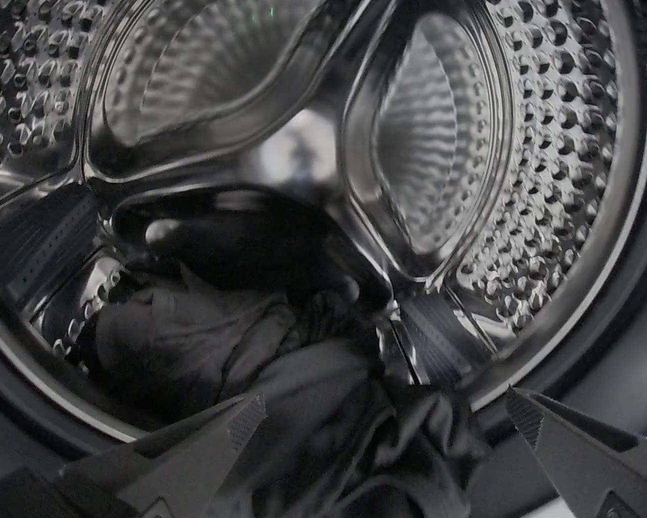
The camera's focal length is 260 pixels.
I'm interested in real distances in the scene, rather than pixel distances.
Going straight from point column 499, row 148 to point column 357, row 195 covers 19.6 centimeters.
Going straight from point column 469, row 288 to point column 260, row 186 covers 28.3 centimeters.
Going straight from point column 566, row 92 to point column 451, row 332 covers 27.7 centimeters.
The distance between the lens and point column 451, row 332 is 25.5 centimeters.
